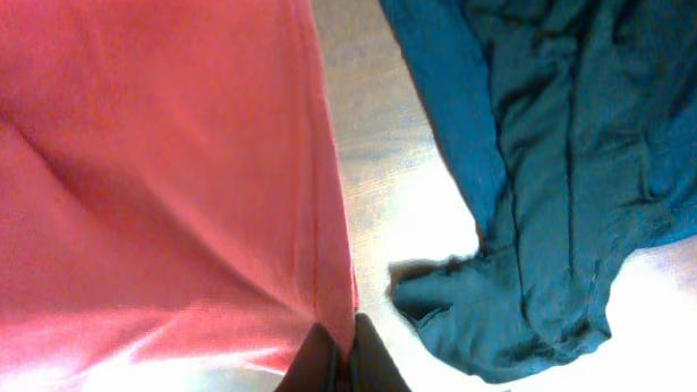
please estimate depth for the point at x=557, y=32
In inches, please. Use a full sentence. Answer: Looking through the camera, the point at x=557, y=32 is about 11.0 in away.
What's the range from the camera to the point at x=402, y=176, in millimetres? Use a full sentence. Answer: The camera is separated from the point at x=402, y=176 by 334 mm.
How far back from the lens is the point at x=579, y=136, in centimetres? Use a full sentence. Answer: The estimated depth of the point at x=579, y=136 from the camera is 30.6 cm.
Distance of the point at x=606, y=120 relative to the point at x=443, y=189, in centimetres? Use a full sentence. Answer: The segment joining the point at x=443, y=189 and the point at x=606, y=120 has a length of 14.1 cm.
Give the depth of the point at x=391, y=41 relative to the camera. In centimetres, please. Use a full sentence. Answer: The distance between the lens and the point at x=391, y=41 is 30.0 cm.
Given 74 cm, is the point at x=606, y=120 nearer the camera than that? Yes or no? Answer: yes
